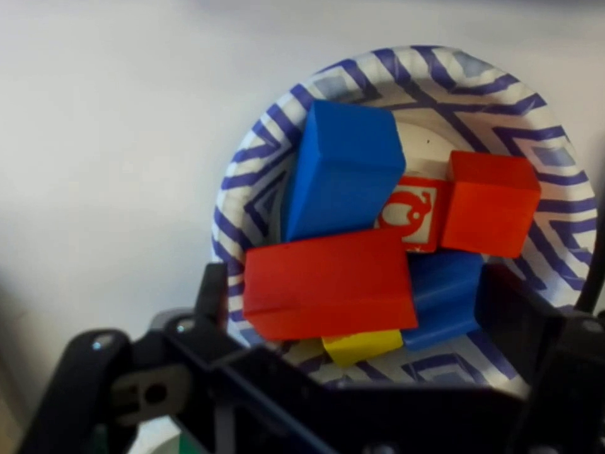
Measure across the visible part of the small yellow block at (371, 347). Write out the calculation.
Actual size ≈ 3.1 cm
Endpoints: (327, 352), (402, 344)
Apparent size = √((402 - 327)² + (352 - 344)²) = 75 px
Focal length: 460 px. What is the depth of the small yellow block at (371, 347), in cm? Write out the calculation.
Depth = focal length × actual size / apparent size = 460 × 3.1 / 75 = 19.0 cm
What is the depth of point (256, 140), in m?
0.171
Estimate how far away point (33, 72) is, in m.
0.197
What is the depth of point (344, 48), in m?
0.196
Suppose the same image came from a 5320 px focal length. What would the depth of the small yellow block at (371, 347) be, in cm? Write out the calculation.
Depth = focal length × actual size / apparent size = 5320 × 3.1 / 75 = 219.9 cm
